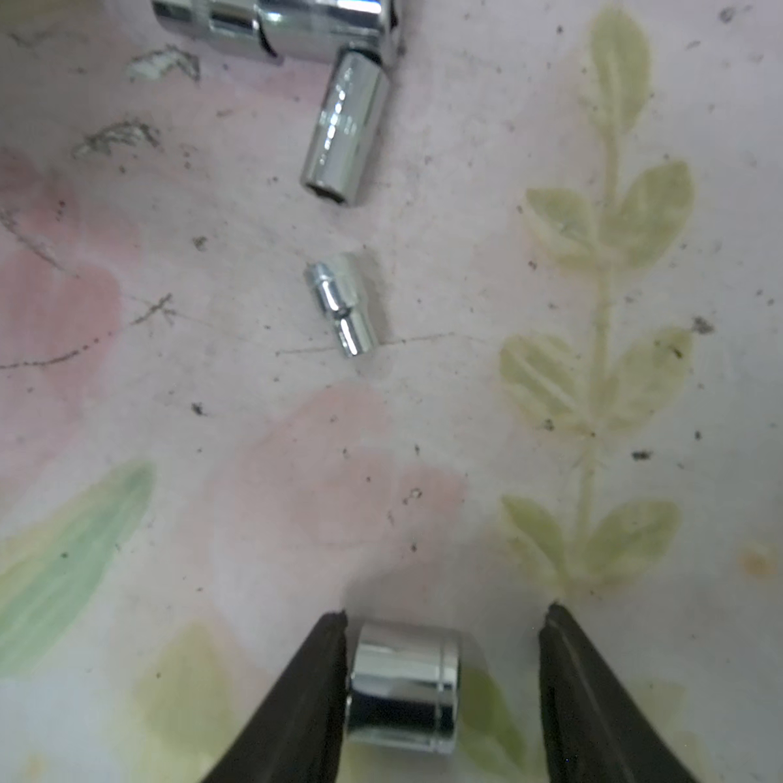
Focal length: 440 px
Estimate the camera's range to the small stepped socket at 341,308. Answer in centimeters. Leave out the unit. 9.5
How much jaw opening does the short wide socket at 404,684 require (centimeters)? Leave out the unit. 2.2
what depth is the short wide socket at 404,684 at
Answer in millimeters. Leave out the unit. 87
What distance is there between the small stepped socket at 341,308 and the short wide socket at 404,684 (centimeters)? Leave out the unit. 7.2
